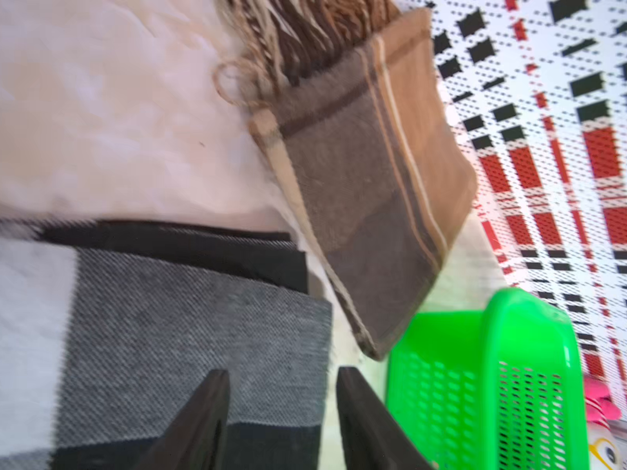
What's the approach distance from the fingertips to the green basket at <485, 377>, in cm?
roughly 5.3 cm

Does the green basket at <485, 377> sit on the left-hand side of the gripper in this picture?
nope

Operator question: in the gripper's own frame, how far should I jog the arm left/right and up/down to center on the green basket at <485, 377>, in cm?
13.7 cm right, 7.3 cm down

